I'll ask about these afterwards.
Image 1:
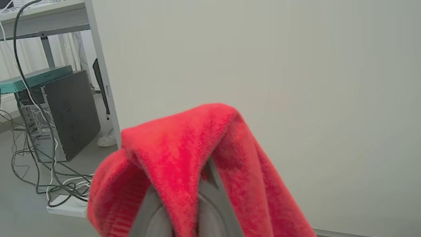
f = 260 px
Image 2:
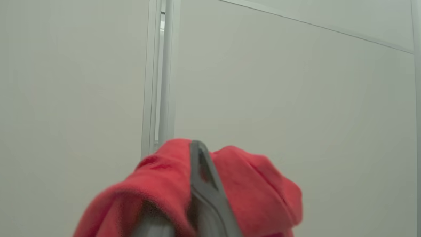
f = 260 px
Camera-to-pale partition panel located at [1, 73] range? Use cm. 43.4 cm
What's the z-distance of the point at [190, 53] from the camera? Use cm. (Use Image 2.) 62.6 cm
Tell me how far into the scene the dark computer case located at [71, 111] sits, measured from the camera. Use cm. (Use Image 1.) 145.2 cm
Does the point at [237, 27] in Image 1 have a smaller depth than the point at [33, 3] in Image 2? no
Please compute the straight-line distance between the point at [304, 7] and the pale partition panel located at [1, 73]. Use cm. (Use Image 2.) 78.5 cm
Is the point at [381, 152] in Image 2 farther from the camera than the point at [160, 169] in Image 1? yes
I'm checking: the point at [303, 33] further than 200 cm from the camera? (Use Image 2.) no
